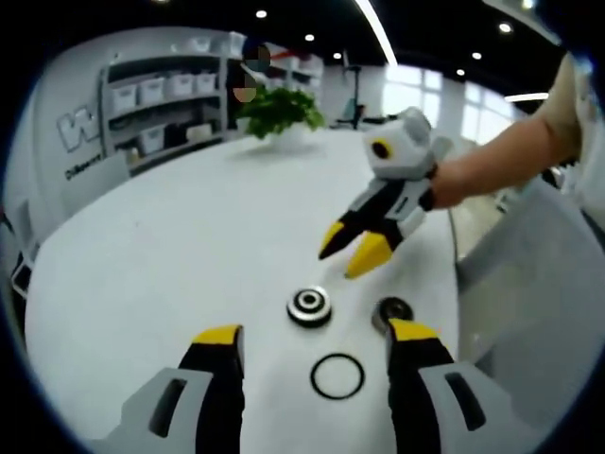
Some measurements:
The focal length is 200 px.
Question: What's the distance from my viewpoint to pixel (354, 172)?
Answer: Roughly 56.8 centimeters from the viewpoint.

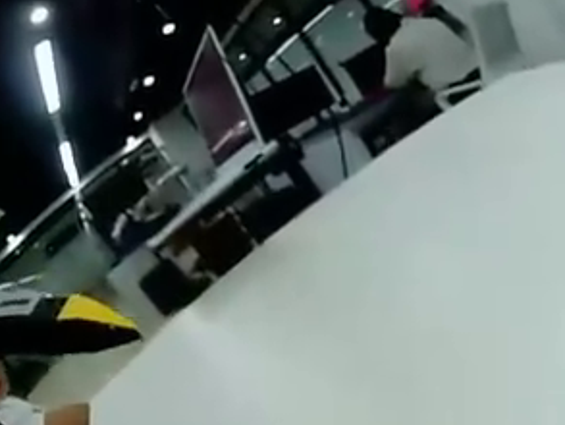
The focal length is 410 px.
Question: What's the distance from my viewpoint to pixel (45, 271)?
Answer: Roughly 421.1 centimeters from the viewpoint.

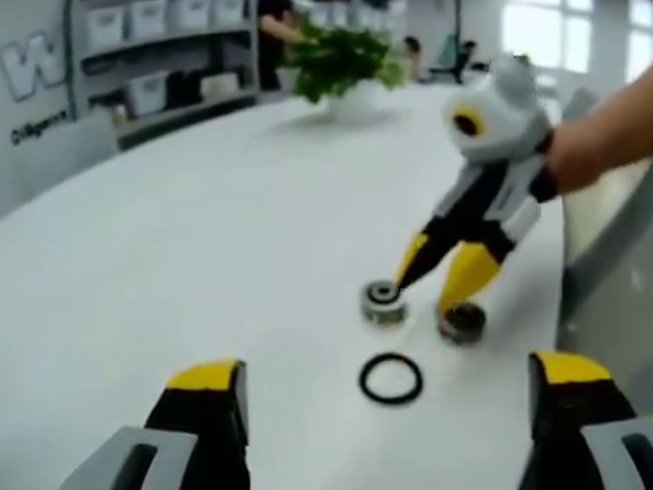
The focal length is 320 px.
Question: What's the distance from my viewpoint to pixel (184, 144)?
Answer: Roughly 87.3 centimeters from the viewpoint.

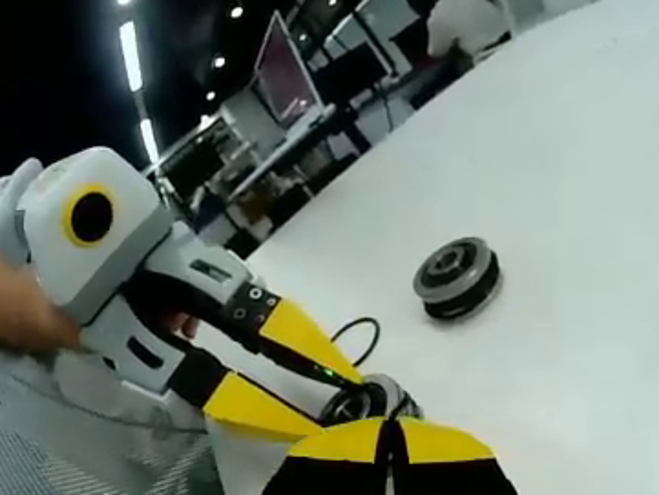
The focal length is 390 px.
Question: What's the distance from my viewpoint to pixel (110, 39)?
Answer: Roughly 244.1 centimeters from the viewpoint.

